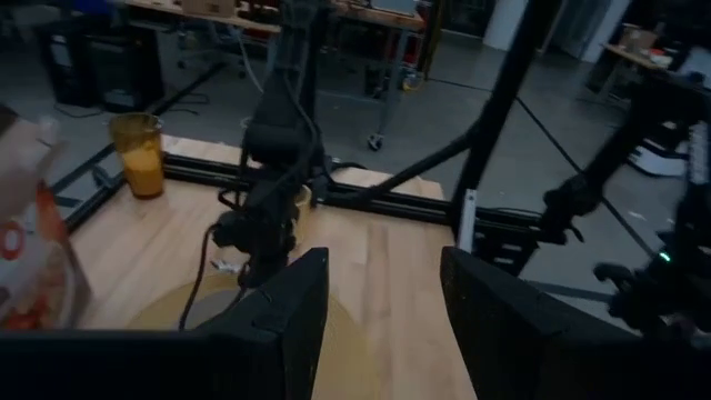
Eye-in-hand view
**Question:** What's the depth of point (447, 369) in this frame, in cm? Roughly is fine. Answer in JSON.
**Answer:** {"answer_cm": 55}

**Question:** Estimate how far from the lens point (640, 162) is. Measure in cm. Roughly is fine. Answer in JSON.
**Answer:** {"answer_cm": 372}

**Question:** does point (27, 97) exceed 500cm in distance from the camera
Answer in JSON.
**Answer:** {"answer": false}

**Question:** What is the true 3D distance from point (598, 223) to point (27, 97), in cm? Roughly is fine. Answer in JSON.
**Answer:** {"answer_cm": 454}

